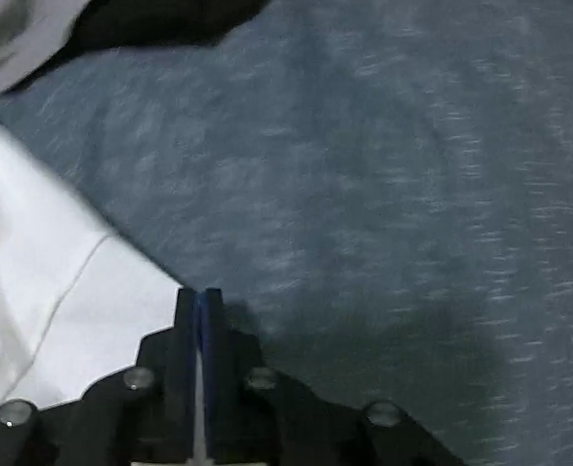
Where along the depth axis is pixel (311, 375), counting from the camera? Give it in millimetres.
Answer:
133 millimetres
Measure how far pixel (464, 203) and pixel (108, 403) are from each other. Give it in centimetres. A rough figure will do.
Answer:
17 centimetres
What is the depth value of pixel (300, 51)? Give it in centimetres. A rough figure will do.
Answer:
21 centimetres
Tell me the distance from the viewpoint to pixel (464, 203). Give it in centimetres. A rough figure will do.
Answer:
18 centimetres
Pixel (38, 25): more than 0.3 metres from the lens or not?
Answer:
nope
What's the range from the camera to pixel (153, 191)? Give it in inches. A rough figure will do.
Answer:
6 inches
